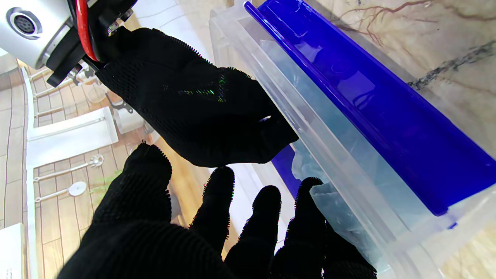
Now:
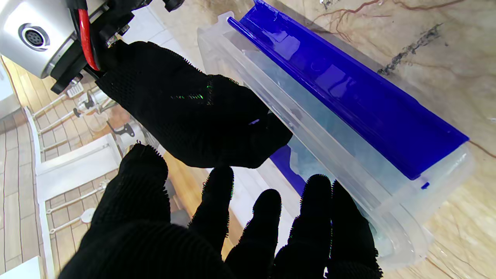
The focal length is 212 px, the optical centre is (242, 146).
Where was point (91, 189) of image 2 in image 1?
[82, 162]
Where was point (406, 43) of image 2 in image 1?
[448, 56]
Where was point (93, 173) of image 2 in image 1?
[86, 146]
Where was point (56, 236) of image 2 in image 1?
[41, 205]
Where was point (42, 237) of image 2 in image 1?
[27, 205]
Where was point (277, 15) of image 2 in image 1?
[300, 5]
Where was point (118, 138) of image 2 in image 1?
[116, 112]
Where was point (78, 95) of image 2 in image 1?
hidden
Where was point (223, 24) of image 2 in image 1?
[240, 9]
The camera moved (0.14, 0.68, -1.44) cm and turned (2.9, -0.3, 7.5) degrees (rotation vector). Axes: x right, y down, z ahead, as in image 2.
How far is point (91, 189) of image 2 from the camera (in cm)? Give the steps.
Same point in image 1: (82, 162)
Lens distortion: small
Without the rotation = (82, 162) rotated by (-2.9, 0.3, -7.5) degrees = (87, 194)
Shift in y = 194 - 189 = 5 px, too small to triangulate
Estimated depth ~ 45.7 cm
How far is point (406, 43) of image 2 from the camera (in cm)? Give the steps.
Same point in image 1: (448, 56)
Lens distortion: small
Without the rotation = (448, 56) rotated by (-2.9, 0.3, -7.5) degrees = (433, 43)
Shift in x = 433 - 406 = 27 px
Pixels from centre = 433 - 242 = 191 px
Depth = (focal length * move right - pixels from centre * move ahead) / shift = (212 * 0.14 - 191 * (-1.44)) / 27 = (29.68 - (-275.04)) / 27 = 304.72 / 27 = 11.3 cm
